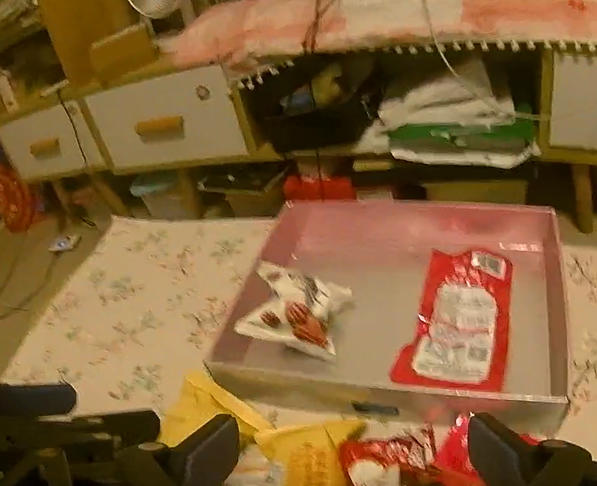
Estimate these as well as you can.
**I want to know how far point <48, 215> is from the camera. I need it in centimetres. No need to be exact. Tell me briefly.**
Roughly 136 cm.

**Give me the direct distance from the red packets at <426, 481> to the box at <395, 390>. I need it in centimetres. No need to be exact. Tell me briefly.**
Approximately 6 cm.

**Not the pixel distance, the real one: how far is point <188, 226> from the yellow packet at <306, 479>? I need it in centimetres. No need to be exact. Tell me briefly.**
Roughly 37 cm.

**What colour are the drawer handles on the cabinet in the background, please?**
The drawer handles are an orange-brown colour.

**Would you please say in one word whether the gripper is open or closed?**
Open

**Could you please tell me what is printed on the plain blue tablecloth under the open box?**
The cloth under the box is actually cream-coloured rather than plain blue, and it has a floral pattern.

